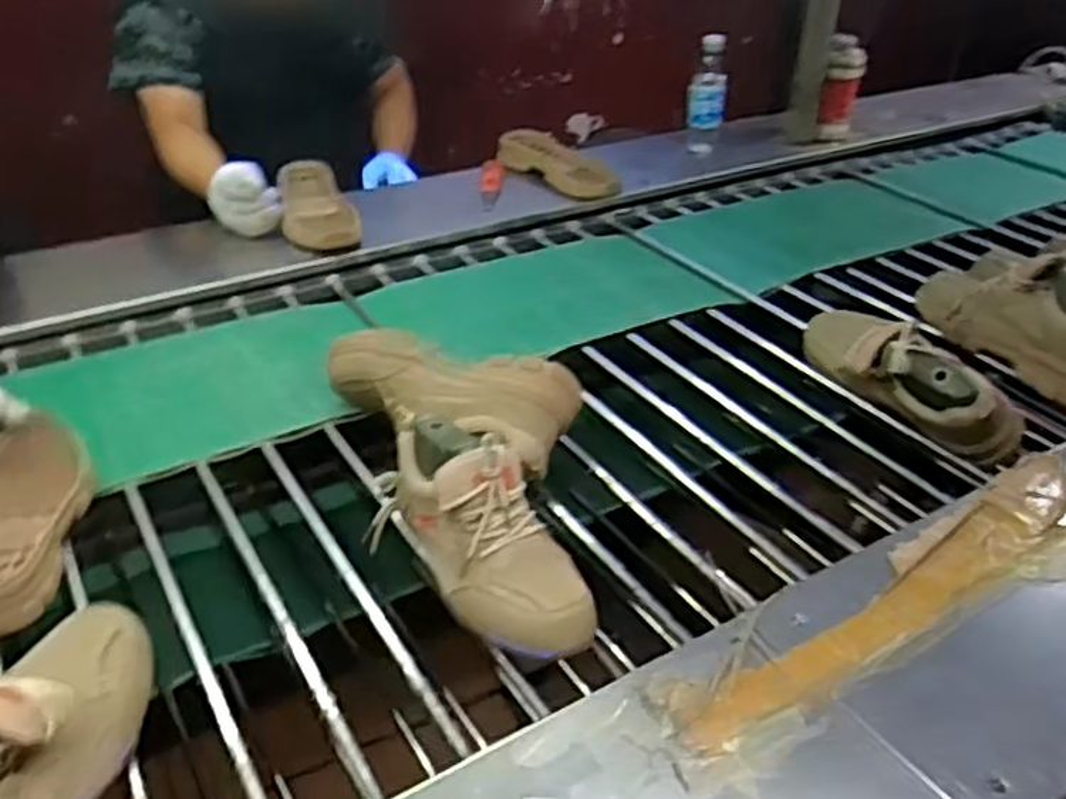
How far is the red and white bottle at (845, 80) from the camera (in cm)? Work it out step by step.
Opposite edges: (851, 34), (831, 141)
True size: about 21.2 cm
Size in pixels = sqrt((851 - 831)^2 + (141 - 34)^2) = 109 px
Focal length: about 920 px
Distance = focal length * true size / size in pixels = 920 * 21.2 / 109 = 178.9 cm
